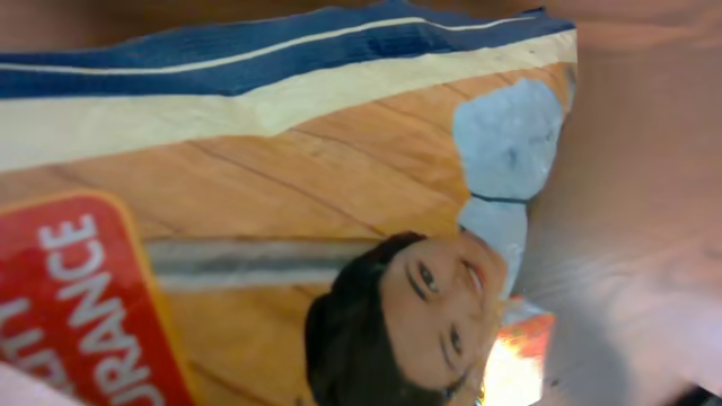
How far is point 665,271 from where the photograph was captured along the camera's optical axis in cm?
33.4

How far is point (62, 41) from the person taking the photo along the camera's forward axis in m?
0.12

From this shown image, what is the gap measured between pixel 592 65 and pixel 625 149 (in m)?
0.08

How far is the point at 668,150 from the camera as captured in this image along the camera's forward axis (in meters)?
0.29

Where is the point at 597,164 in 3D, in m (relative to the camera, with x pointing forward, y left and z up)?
(0.253, -0.167, 0.026)

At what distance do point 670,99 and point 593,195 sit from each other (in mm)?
98

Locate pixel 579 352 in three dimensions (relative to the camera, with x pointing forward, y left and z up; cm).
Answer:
(30.5, -18.6, -12.7)

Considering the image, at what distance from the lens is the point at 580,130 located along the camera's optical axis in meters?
0.24

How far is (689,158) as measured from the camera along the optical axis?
0.998ft

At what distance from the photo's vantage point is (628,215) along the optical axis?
286 millimetres

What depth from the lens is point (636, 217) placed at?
11.49 inches

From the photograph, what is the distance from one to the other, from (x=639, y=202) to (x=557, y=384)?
0.534ft

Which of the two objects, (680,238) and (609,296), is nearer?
(609,296)

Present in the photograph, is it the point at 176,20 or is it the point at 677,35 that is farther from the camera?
the point at 677,35

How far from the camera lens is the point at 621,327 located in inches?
12.82

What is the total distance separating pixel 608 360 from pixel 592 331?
5.2cm

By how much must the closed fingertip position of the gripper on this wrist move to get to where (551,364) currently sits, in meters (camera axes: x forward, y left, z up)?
(0.196, -0.155, -0.096)

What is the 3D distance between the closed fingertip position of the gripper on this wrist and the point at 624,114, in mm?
261

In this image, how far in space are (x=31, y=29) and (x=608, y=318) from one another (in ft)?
1.33

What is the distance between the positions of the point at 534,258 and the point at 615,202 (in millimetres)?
87

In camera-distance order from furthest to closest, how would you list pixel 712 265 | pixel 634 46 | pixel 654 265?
1. pixel 712 265
2. pixel 654 265
3. pixel 634 46

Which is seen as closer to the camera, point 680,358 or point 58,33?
point 58,33

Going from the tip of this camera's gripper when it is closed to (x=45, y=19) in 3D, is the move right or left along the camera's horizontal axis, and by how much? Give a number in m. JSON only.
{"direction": "left", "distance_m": 0.099}

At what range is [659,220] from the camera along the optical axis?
308 millimetres

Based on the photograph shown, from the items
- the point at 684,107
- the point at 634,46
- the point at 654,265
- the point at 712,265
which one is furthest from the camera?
the point at 712,265

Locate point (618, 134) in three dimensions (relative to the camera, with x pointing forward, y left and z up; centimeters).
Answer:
(25.5, -18.4, 4.7)

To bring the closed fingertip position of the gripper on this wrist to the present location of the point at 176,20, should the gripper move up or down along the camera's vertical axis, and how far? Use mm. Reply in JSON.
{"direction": "up", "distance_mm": 100}
